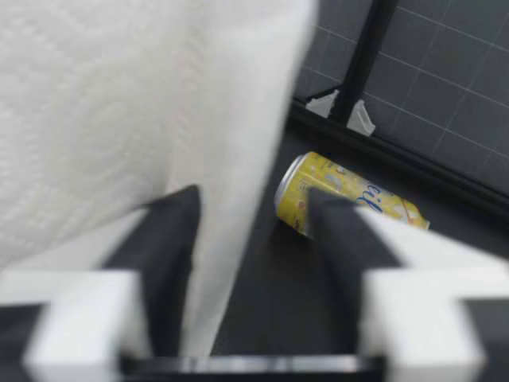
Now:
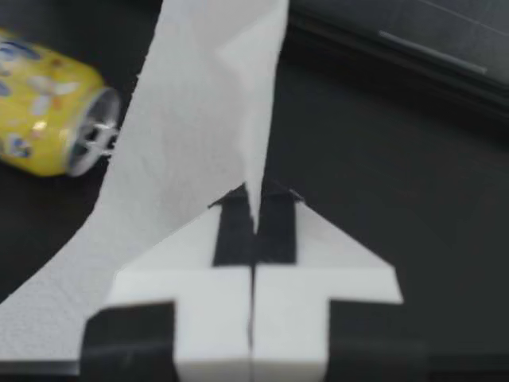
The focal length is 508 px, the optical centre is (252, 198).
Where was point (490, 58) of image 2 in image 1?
out of view
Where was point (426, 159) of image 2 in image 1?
out of view
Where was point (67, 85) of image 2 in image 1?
[412, 213]
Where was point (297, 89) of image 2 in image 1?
out of view
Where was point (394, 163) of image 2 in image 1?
out of view
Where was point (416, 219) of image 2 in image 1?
out of view
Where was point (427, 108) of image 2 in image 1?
out of view
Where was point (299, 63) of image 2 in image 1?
[508, 227]
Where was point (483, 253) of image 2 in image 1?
out of view
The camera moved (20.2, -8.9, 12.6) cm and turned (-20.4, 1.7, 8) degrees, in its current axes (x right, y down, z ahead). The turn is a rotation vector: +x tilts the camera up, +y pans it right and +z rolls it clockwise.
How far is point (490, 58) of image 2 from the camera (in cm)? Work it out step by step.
In image 1: out of view, so can't triangulate
Depth by eye ~ 38.9 cm
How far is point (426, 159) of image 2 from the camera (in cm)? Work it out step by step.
In image 1: out of view, so can't triangulate
Depth by eye ~ 34.3 cm
